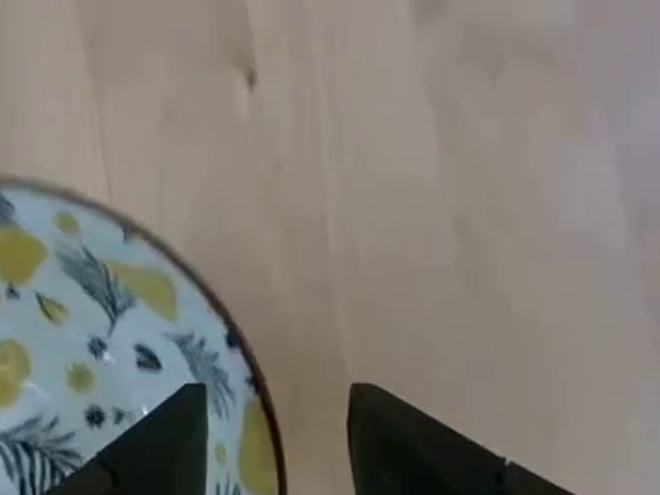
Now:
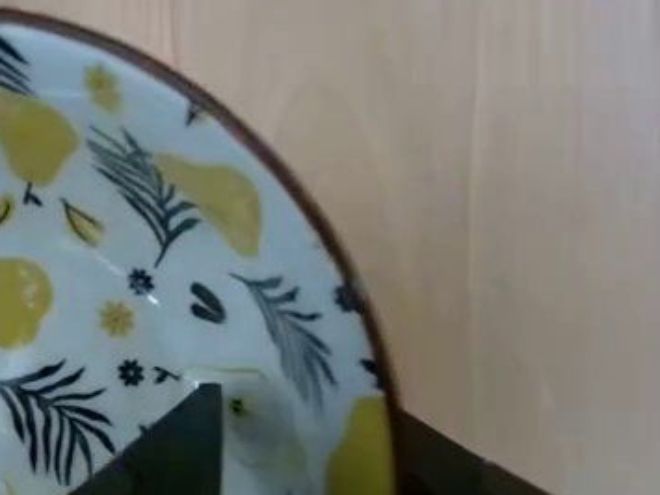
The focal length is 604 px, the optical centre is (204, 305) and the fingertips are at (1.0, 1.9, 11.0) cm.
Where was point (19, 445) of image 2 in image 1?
[10, 485]
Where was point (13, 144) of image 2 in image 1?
[1, 259]
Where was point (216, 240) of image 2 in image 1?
[149, 312]
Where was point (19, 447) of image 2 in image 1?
[10, 486]
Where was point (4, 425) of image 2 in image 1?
out of view
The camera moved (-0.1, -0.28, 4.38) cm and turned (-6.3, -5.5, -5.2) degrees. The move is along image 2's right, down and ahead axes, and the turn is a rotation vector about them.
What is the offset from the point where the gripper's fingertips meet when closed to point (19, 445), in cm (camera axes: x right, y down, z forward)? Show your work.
In image 1: (10, 485)
Lens distortion: small
With the camera's turn undone = (10, 485) rotated by (6.3, 5.5, 5.2) degrees = (64, 396)
Shift in y = 396 - 445 = -49 px
Pixels from centre = 396 - 305 = 91 px
Depth = (focal length · move down - pixels from centre · move ahead) / shift = (604 · (-0.28) - 91 · 4.38) / (-49) = (-169.12 - 398.58) / (-49) = -567.7 / (-49) = 11.6 cm
Right of the camera = (x - centre x) · depth / focal length = (19 - 204) · 11.6 / 604 = -3.6 cm
Down from the camera = (y - centre y) · depth / focal length = (445 - 305) · 11.6 / 604 = 2.7 cm
From the fingertips = (right, down, depth) - fingertips = (-3.6, 2.7, 11.6) - (1.0, 1.9, 11.0) = (-4.6, 0.8, 0.6) cm
If I closed now, would that point be between the fingertips? maybe
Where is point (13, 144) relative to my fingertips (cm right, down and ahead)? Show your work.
In image 1: (1, 259)
Lens distortion: small
With the camera's turn undone = (1, 259) rotated by (6.3, 5.5, 5.2) degrees = (69, 178)
Shift in x = 69 - 13 = 56 px
Pixels from centre = 69 - 204 = -135 px
Depth = (focal length · move right - pixels from centre · move ahead) / shift = (604 · (-0.1) - (-135) · 4.38) / 56 = (-60.4 - (-591.3)) / 56 = 530.9 / 56 = 9.5 cm
Right of the camera = (x - centre x) · depth / focal length = (13 - 204) · 9.5 / 604 = -3.0 cm
Down from the camera = (y - centre y) · depth / focal length = (144 - 305) · 9.5 / 604 = -2.5 cm
From the fingertips = (right, down, depth) - fingertips = (-3.0, -2.5, 9.5) - (1.0, 1.9, 11.0) = (-4.0, -4.4, -1.5) cm
If I closed now, would that point be between the fingertips? no
